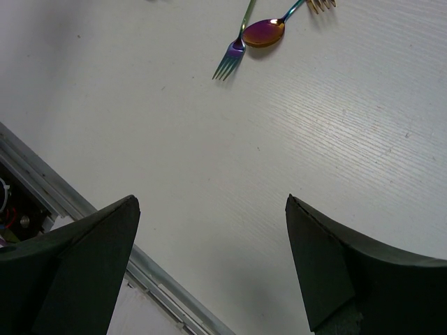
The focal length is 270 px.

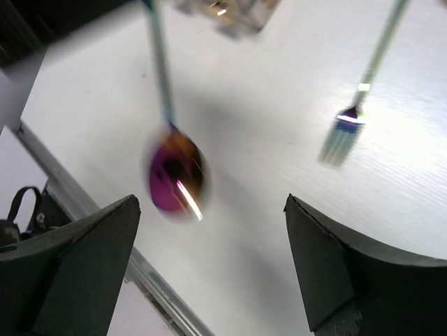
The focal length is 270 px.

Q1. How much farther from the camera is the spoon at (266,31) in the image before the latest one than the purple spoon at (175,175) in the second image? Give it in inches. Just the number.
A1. 5.6

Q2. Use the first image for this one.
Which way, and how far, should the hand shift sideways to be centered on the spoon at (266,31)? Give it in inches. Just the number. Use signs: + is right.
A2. +2.1

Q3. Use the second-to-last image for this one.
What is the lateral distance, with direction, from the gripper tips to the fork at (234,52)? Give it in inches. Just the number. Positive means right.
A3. +0.7

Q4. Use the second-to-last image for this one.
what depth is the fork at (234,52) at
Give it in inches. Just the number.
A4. 13.4

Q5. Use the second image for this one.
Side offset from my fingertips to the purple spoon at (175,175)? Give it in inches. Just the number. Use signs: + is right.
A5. -0.9

